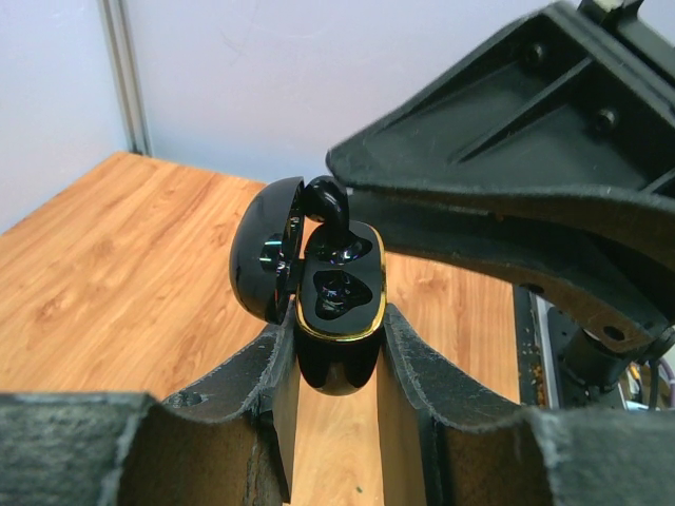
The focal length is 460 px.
| the spot at pixel (444, 377) camera range | 3.4 in. |
| the spot at pixel (531, 481)/the spot at pixel (357, 232) closer to camera | The spot at pixel (531, 481). |
| lens-to-black charging case @ (343, 305) distance | 4.5 in. |
| camera depth of the spot at pixel (112, 55) | 29.8 in. |
| the spot at pixel (391, 131) observed depth | 5.4 in. |
| depth of the spot at pixel (456, 23) | 24.8 in. |
| the spot at pixel (430, 452) depth | 2.5 in. |
